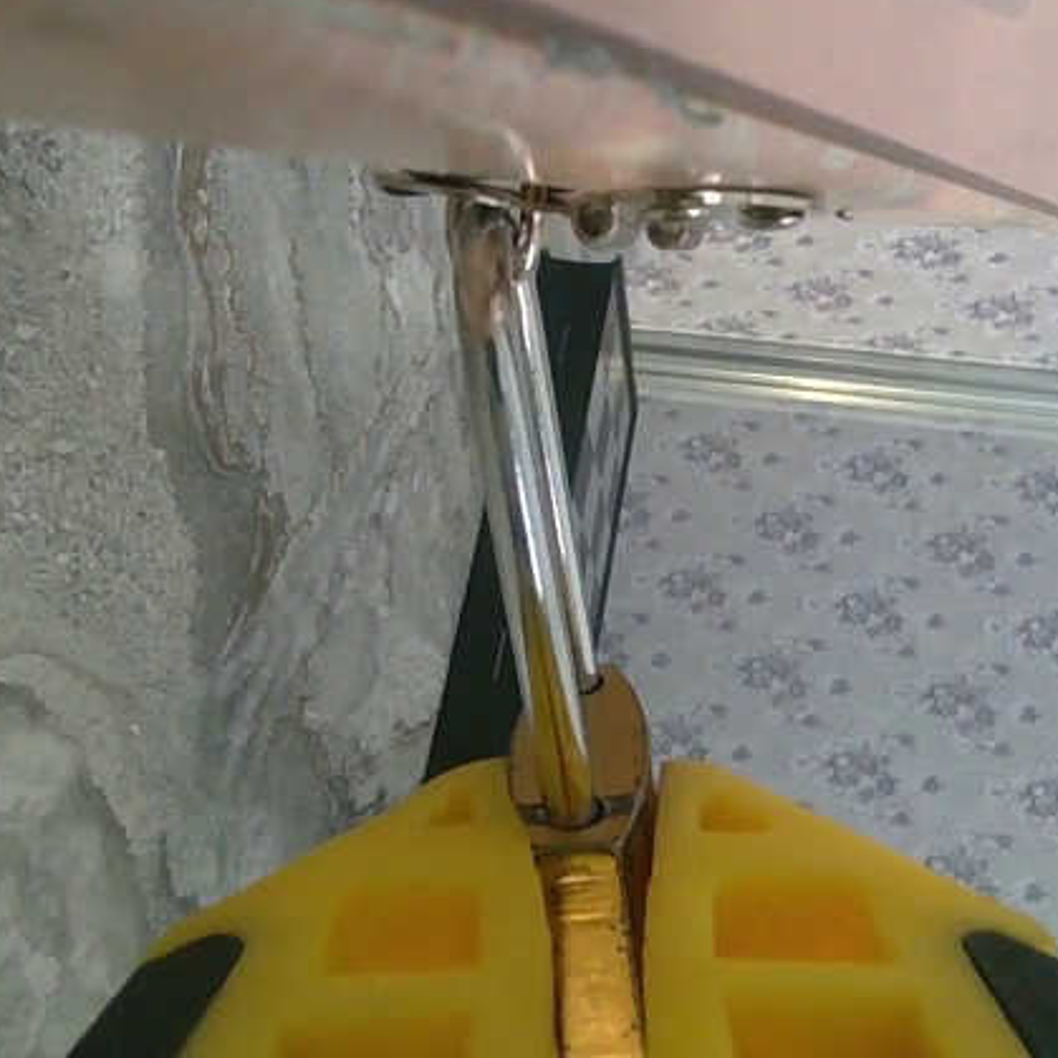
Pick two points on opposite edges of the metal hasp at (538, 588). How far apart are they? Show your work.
Physical size ≈ 4.8 cm
Edge pixels: (490, 205), (569, 829)
Size in the image = √((569 - 490)² + (829 - 205)²) = 629 px
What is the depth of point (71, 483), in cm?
17.9
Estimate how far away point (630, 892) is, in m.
0.072
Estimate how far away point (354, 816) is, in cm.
34.6
